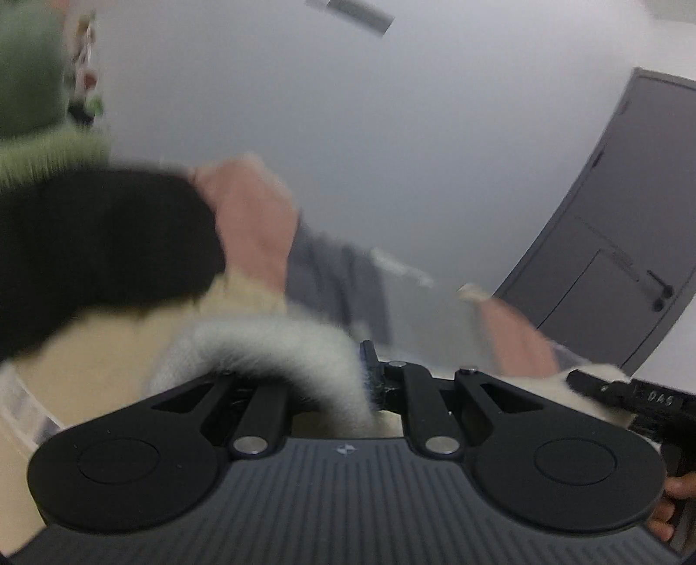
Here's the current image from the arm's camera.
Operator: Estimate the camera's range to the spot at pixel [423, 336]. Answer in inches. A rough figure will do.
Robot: It's 15 inches away.
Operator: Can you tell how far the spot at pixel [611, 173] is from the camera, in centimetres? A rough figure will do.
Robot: The depth is 120 centimetres.
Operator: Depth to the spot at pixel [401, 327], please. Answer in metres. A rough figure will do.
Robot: Estimated at 0.36 metres.
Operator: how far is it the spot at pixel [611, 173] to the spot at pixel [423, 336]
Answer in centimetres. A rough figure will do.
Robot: About 157 centimetres.
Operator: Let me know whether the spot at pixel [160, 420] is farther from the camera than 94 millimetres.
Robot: no
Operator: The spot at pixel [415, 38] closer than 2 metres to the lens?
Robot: yes
